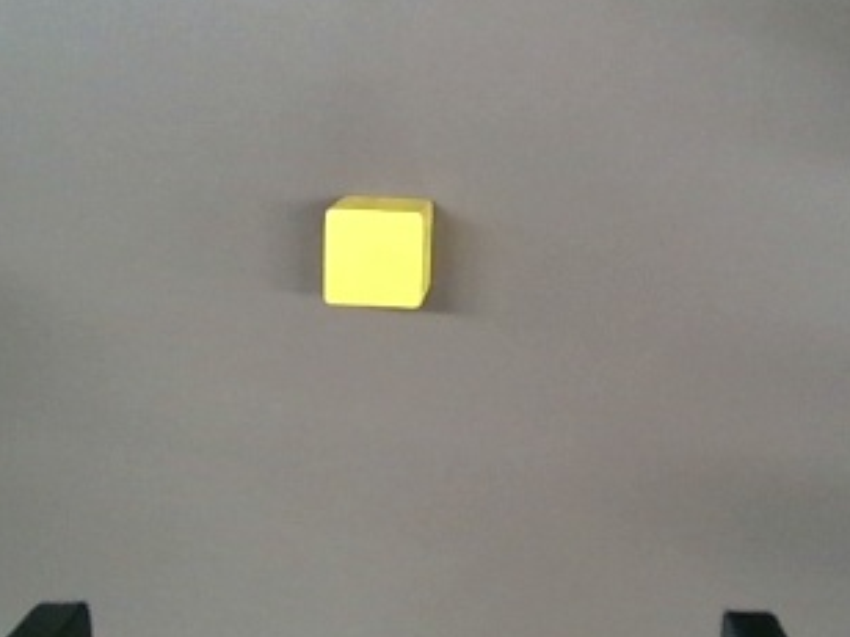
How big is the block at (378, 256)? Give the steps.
Actual size ≈ 5.6 cm
Opposite edges: (378, 197), (378, 307)
Apparent size = 307 - 197 = 110 px
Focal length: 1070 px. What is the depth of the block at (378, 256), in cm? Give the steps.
Depth = focal length · actual size / apparent size = 1070 · 5.6 / 110 = 54.5 cm
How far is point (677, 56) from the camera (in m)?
0.563
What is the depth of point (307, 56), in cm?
57.1
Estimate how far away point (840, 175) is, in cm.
57.0
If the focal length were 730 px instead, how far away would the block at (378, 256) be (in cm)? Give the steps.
Depth = focal length · actual size / apparent size = 730 · 5.6 / 110 = 37.2 cm
